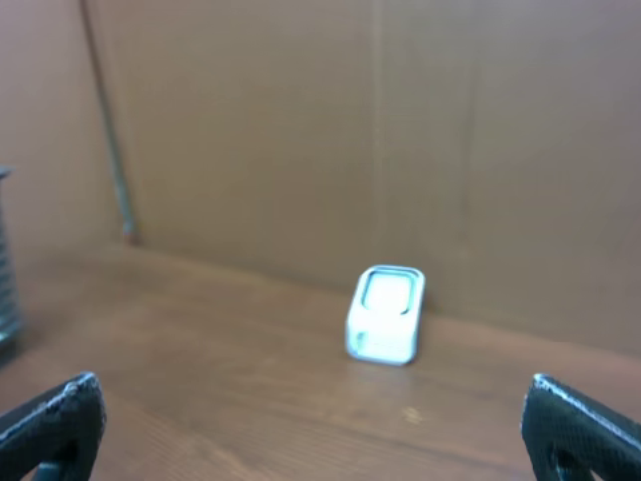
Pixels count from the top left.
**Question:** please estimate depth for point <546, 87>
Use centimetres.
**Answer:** around 53.2 cm

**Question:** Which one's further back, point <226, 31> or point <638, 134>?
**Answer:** point <226, 31>

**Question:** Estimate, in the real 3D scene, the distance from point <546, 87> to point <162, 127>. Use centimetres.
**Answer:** around 74.5 cm

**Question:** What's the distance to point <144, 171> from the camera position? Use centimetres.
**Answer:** around 102.0 cm

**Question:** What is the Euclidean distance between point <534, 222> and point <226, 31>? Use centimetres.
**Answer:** around 59.5 cm

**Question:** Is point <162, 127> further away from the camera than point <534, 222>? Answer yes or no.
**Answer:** yes

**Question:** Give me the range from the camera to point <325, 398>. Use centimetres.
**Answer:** around 53.8 cm

